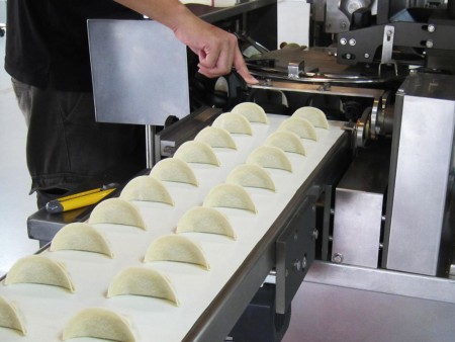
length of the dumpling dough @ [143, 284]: 10 cm.
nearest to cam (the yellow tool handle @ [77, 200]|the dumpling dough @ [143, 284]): The dumpling dough.
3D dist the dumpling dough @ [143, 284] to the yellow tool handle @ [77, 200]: 57 cm.
